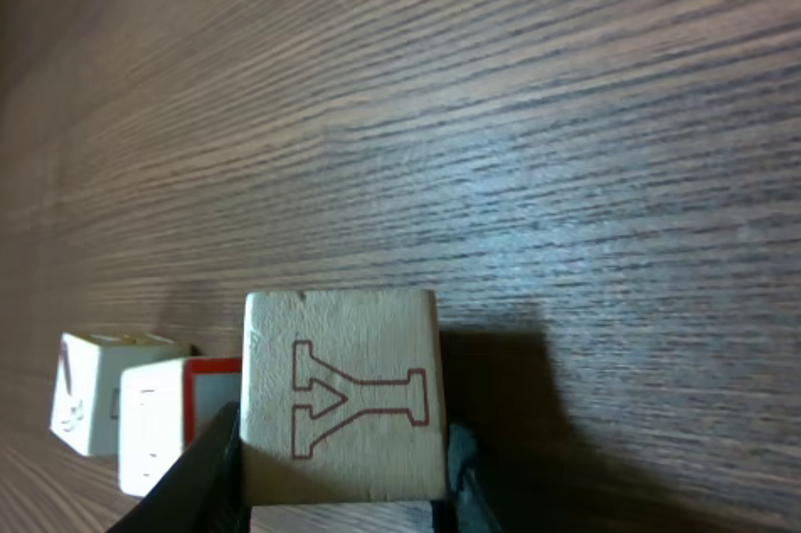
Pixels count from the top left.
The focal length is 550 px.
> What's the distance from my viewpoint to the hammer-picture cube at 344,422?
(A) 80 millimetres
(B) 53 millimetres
A
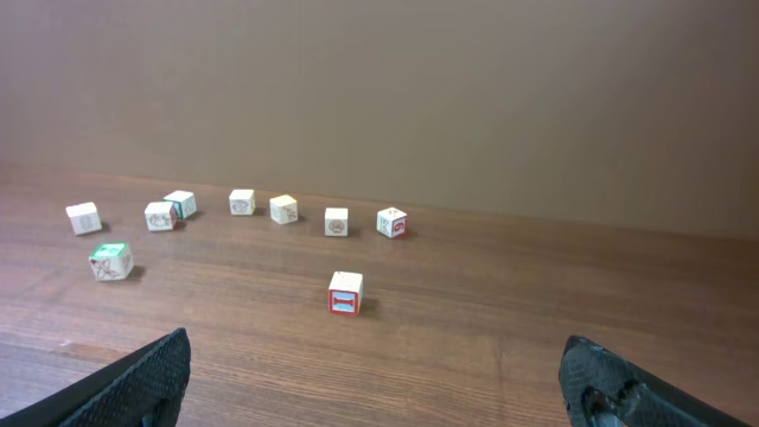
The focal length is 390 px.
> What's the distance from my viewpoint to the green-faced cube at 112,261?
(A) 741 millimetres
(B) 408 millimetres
B
